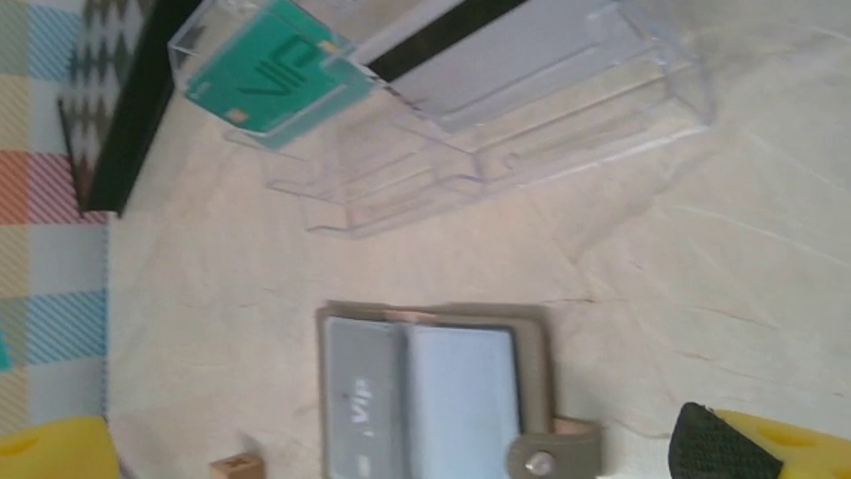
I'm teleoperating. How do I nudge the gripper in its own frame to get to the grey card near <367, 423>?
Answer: Left by 0.5 in / down by 6.1 in / forward by 6.2 in.
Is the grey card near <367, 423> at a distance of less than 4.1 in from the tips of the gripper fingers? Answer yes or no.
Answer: No.
